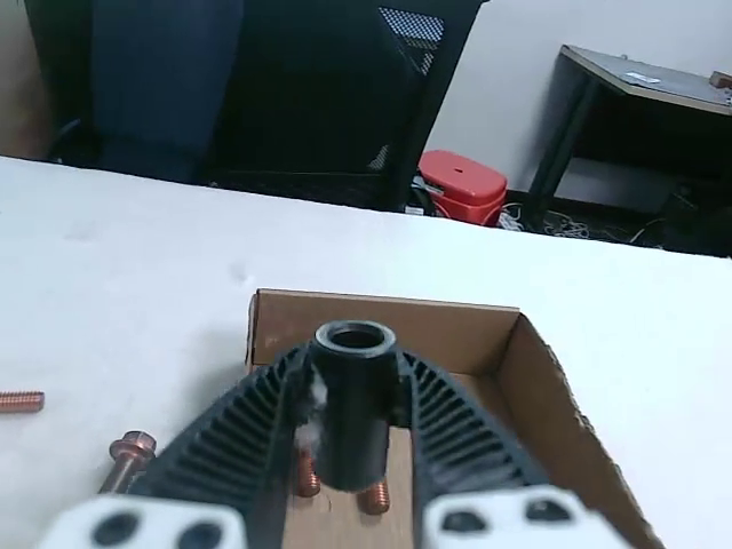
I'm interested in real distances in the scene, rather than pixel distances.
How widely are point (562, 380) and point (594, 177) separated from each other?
2.008 metres

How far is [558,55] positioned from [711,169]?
2.356ft

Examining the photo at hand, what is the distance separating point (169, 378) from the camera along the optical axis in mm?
268

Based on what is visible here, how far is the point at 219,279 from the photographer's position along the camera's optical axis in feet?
1.125

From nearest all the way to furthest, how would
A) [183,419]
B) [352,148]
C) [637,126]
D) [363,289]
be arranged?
[183,419] < [363,289] < [352,148] < [637,126]

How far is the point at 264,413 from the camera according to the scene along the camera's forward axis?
0.103 m

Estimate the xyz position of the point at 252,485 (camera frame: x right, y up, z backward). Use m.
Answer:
(-0.020, -0.034, -0.083)

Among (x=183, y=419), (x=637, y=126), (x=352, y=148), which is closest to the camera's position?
(x=183, y=419)

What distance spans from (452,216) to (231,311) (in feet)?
3.315

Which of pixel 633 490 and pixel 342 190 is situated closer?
pixel 633 490

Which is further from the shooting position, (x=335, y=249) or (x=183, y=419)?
(x=335, y=249)

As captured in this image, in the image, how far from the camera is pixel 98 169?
0.467 m

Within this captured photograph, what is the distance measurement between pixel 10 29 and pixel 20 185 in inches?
39.20

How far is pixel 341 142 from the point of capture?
63.4 cm

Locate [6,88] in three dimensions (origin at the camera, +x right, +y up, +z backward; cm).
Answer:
(-79.0, 39.7, -109.5)

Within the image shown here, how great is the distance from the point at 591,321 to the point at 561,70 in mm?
1788

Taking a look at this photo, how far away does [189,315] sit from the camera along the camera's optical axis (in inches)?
12.20

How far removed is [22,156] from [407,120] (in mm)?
988

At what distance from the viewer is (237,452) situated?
0.090m

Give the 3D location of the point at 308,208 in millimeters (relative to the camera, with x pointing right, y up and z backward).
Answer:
(-59, 57, -445)

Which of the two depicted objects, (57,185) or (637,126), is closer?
(57,185)

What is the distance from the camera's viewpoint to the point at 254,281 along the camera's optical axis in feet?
1.141

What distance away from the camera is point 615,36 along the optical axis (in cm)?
188.6
